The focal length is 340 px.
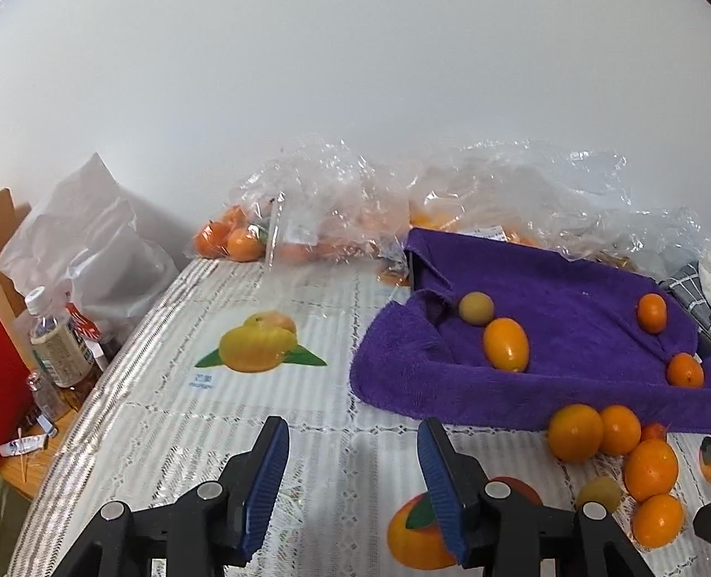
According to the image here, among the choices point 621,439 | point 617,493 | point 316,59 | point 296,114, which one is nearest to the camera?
point 617,493

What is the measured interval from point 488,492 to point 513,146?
1.364 feet

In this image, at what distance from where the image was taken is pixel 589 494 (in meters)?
0.116

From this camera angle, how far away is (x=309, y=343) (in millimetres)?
233

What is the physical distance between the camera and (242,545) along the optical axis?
0.056 metres

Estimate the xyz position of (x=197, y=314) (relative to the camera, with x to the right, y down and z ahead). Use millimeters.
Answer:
(-129, 18, 259)

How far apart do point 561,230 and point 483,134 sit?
15.3 cm

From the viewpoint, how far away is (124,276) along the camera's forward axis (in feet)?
1.177

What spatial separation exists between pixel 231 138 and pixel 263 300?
260 mm

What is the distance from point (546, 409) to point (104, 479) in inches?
9.90

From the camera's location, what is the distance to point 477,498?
6.6 cm

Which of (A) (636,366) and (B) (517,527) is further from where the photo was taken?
(A) (636,366)

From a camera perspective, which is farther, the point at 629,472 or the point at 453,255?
the point at 453,255

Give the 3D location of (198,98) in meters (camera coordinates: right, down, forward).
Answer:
(-0.203, -0.261, 0.369)

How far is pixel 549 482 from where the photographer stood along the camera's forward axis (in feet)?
0.460

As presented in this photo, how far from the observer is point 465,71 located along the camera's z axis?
34.3 cm

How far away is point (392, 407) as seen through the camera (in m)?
0.180

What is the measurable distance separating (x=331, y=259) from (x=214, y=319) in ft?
0.405

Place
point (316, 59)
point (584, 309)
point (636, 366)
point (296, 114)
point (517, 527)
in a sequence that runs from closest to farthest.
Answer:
point (517, 527) → point (636, 366) → point (584, 309) → point (316, 59) → point (296, 114)

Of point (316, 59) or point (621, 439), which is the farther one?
point (316, 59)

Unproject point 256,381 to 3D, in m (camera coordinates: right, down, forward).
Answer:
(-0.062, 0.057, 0.200)

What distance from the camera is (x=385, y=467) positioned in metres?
0.152

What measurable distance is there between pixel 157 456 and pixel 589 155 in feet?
1.658
